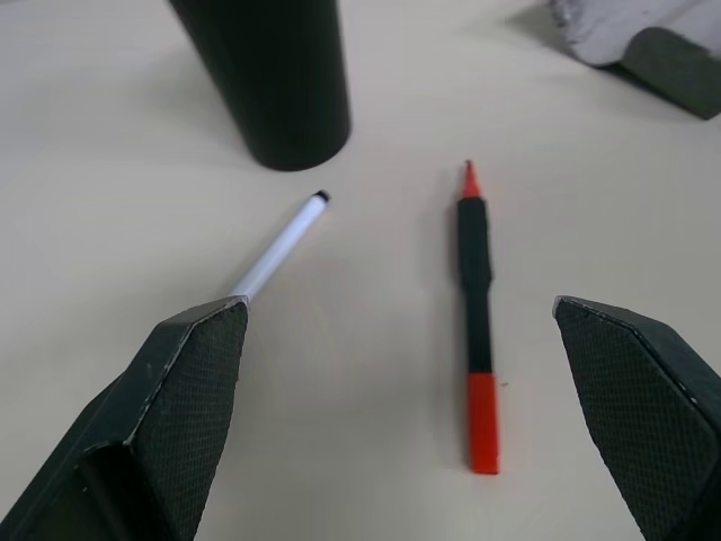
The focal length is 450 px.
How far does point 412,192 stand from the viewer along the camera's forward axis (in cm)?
21.8

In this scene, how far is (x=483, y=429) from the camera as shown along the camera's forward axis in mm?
150

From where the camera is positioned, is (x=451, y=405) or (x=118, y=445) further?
(x=451, y=405)

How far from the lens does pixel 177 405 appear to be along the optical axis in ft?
0.216

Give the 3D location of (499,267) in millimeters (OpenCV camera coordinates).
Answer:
(58, -2, 188)

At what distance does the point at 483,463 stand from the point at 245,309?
9.5 cm

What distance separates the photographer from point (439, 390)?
164mm

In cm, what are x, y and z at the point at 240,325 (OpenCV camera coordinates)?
(-2.7, 1.2, 10.0)

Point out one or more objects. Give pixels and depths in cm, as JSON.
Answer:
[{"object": "red marker", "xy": [478, 328], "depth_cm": 17.1}]

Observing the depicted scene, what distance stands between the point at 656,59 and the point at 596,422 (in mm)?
230

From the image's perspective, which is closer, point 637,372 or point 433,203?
point 637,372

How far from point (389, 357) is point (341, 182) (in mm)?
100

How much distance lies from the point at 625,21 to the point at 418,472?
0.907ft

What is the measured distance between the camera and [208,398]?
0.077 metres

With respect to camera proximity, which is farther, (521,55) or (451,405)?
(521,55)

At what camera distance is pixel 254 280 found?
199 millimetres

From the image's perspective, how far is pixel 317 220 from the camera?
8.55 inches

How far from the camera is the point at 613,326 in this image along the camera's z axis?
0.260 feet
